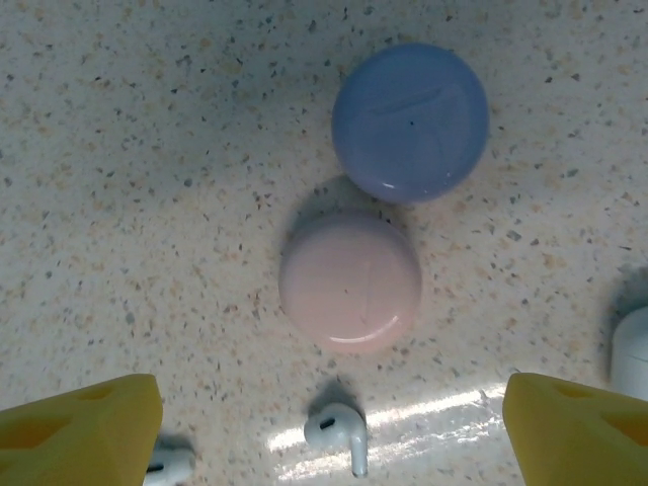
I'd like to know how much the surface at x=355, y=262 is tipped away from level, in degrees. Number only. 8
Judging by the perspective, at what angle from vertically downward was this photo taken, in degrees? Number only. 12
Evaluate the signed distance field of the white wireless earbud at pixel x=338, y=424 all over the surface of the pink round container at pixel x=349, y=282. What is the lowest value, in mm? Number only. 27
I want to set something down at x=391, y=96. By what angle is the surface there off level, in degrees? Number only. 3
